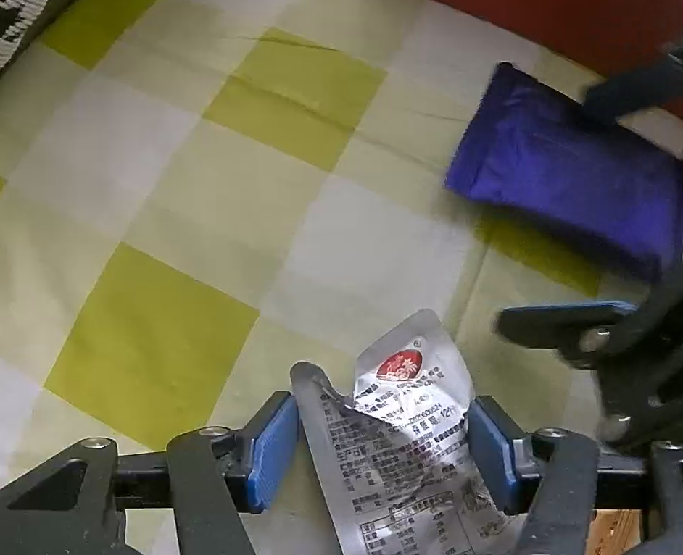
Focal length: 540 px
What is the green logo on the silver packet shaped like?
The logo is red, and it's oval.
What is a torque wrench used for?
It is used to tighten a bolt or nut to a set torque.
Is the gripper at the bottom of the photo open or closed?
It is open, with its fingers spread on either side of the packet.
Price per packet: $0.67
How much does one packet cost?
One packet costs $0.67.
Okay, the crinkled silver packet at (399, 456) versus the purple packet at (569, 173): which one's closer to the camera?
the crinkled silver packet
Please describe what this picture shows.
Robot grippers are working over a checked tablecloth, with a silver printed packet between one pair of fingers and a purple packet near another gripper.
